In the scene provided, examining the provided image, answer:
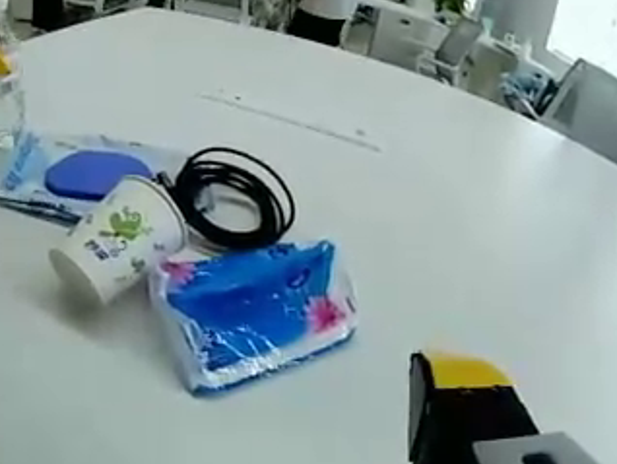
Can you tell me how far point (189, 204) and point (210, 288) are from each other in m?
0.111

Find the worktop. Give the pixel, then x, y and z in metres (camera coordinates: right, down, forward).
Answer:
[497, 249], at (0.236, 0.027, 0.468)

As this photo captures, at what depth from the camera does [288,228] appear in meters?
0.382

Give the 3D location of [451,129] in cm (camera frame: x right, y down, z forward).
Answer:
(29.5, -19.2, 77.4)

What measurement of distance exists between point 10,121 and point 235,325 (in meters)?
0.339

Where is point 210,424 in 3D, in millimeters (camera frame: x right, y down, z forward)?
(-51, 117, 223)

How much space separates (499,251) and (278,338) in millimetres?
320

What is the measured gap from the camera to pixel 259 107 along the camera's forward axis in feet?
1.987

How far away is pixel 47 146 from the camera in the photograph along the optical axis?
36.1cm

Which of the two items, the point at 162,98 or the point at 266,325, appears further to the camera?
the point at 162,98

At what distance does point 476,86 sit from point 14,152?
3281 mm

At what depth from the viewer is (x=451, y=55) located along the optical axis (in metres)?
2.630

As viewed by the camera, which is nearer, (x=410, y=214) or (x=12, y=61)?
(x=12, y=61)

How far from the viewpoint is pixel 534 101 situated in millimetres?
2309

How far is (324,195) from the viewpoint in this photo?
45.7 cm

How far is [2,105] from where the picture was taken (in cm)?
33.0

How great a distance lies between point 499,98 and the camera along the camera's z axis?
265.8 centimetres

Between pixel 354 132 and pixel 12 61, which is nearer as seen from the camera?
pixel 12 61
